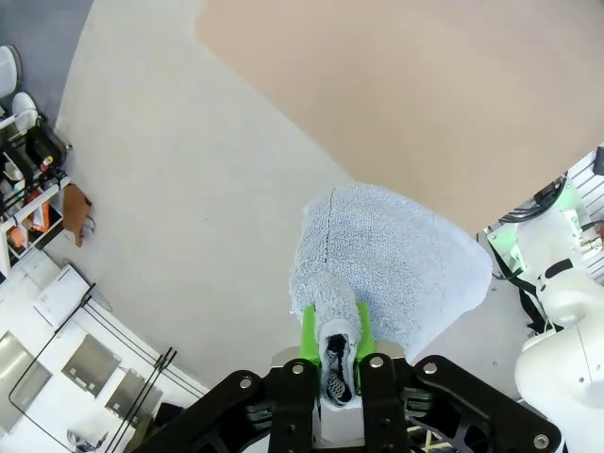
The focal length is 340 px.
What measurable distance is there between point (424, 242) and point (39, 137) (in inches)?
102.62

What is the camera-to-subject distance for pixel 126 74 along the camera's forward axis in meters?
1.531

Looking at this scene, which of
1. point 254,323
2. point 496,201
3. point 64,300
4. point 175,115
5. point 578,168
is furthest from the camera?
point 64,300

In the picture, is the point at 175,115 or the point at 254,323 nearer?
the point at 175,115

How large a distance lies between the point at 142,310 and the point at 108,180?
1362 mm

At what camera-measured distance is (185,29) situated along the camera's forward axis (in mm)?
1325

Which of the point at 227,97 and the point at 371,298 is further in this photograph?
the point at 227,97

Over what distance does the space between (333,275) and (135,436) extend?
11.675 feet

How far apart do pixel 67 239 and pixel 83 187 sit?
2.729ft

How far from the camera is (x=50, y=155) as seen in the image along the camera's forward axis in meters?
1.884

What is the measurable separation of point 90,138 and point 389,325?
7.538ft

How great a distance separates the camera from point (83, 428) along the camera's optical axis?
2345 mm

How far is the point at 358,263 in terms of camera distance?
0.182m

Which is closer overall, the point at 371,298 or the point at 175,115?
the point at 371,298

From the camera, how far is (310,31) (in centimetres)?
44.0

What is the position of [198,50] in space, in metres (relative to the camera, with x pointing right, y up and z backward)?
(-0.468, 0.823, -1.370)

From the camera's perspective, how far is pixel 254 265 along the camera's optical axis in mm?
2048

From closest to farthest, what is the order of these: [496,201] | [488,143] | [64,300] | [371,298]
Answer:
1. [371,298]
2. [488,143]
3. [496,201]
4. [64,300]

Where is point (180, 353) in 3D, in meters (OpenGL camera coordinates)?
(-1.195, -1.226, -3.112)

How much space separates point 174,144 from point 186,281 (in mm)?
1068

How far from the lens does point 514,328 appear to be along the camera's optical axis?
1.686 metres

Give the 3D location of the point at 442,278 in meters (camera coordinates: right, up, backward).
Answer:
(0.091, -0.031, -0.205)

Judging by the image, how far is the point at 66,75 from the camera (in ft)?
5.371
